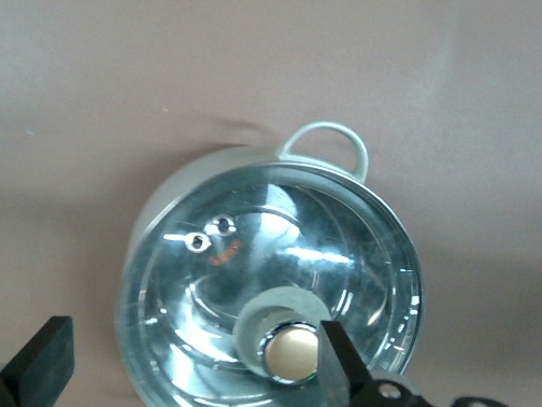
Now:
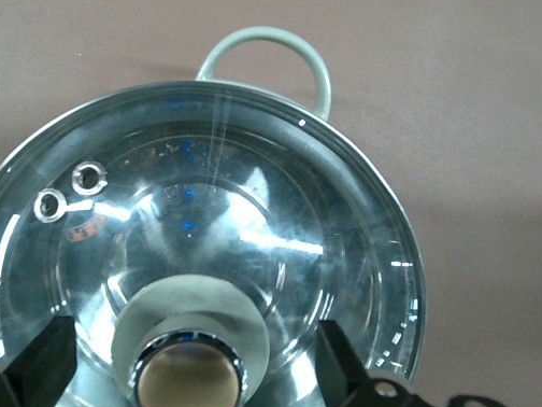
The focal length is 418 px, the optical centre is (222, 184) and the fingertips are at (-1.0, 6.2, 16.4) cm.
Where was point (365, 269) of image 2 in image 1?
[379, 275]
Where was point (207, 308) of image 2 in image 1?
[296, 306]
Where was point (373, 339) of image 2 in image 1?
[386, 326]
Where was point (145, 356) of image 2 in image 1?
[267, 337]
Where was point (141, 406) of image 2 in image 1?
[267, 366]
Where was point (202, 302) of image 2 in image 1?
[294, 302]
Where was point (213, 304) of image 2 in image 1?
[300, 303]
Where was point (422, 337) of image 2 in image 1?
[420, 326]
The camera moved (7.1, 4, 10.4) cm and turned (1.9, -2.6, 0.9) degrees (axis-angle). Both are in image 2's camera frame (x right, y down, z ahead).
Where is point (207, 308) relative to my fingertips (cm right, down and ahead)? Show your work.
In image 1: (296, 306)
Lens distortion: small
With the camera's turn undone = (296, 306) rotated by (-1.9, 2.6, -0.9) degrees = (319, 321)
Parallax in x = 319 - 207 = 112 px
Pixels from centre = 319 - 222 = 97 px
Depth = (focal length × move right - pixels from centre × move ahead) / parallax = (418 × 7.1 - 97 × 10.4) / 112 = (2967.8 - 1008.8) / 112 = 1959 / 112 = 17.5 cm
Right of the camera = (x - centre x) × depth / focal length = (207 - 222) × 17.5 / 418 = -0.6 cm
Down from the camera = (y - centre y) × depth / focal length = (308 - 184) × 17.5 / 418 = 5.2 cm
From the fingertips = (right, down, depth) - fingertips = (-0.6, 5.2, 17.5) - (-1.0, 6.2, 16.4) = (0.4, -1.0, 1.1) cm
Would closing now pinch that exact spot? maybe
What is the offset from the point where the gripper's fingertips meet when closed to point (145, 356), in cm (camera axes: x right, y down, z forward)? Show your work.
In image 1: (267, 337)
Lens distortion: small
With the camera's turn undone = (267, 337) rotated by (-1.9, 2.6, -0.9) degrees = (290, 353)
Parallax in x = 290 - 145 = 145 px
Pixels from centre = 290 - 222 = 68 px
Depth = (focal length × move right - pixels from centre × move ahead) / parallax = (418 × 7.1 - 68 × 10.4) / 145 = (2967.8 - 707.2) / 145 = 2260.6 / 145 = 15.6 cm
Right of the camera = (x - centre x) × depth / focal length = (145 - 222) × 15.6 / 418 = -2.9 cm
Down from the camera = (y - centre y) × depth / focal length = (356 - 184) × 15.6 / 418 = 6.4 cm
From the fingertips = (right, down, depth) - fingertips = (-2.9, 6.4, 15.6) - (-1.0, 6.2, 16.4) = (-1.9, 0.2, -0.8) cm
Would closing now pinch that exact spot? yes
